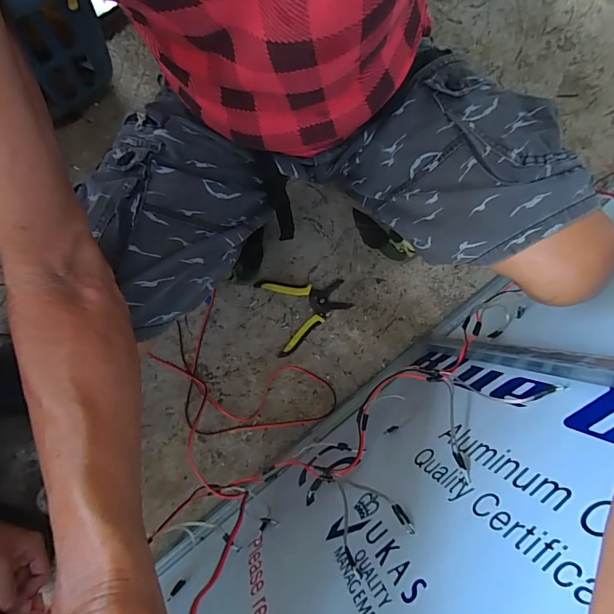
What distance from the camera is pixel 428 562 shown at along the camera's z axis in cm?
32.4

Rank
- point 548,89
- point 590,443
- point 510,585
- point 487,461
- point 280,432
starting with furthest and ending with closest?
point 548,89, point 280,432, point 487,461, point 590,443, point 510,585

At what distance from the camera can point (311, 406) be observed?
2.216 feet

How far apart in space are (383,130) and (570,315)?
74.1 cm

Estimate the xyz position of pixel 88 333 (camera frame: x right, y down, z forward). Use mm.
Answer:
(-162, 20, 298)

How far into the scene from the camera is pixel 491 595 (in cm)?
27.3

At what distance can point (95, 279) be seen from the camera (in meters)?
0.323

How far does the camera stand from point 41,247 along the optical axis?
0.934ft

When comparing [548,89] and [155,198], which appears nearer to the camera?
[155,198]

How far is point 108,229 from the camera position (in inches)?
15.42

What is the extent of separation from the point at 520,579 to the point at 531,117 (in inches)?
16.74

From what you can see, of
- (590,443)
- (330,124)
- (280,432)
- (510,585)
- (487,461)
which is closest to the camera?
(510,585)

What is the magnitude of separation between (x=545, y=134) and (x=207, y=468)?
64.4 cm

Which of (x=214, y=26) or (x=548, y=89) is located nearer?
(x=214, y=26)

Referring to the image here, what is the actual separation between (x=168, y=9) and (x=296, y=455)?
0.570m

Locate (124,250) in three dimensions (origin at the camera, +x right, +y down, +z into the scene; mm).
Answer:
(-180, -55, 394)

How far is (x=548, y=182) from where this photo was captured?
398mm

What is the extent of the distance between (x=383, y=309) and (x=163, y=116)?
1.495ft

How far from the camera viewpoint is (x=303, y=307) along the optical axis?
71.7 cm

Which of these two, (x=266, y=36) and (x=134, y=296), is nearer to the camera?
(x=266, y=36)

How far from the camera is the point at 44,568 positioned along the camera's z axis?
0.488 metres

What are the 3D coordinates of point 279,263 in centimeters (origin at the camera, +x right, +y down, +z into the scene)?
(-5.0, -8.0, 73.2)

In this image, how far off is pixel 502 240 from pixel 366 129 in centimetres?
20.7
